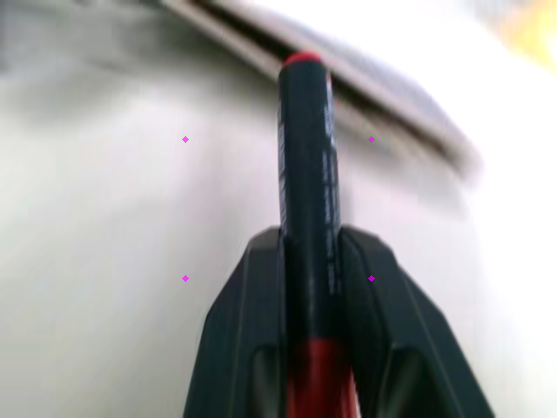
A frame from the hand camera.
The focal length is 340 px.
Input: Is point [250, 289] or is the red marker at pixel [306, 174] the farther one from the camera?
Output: the red marker at pixel [306, 174]
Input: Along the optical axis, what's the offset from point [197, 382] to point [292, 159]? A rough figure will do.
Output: around 4 cm
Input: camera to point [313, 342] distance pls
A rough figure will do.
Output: around 7 cm
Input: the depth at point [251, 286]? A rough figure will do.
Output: around 7 cm
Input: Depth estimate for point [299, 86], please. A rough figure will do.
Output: around 11 cm
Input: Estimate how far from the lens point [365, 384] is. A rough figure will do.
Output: around 6 cm
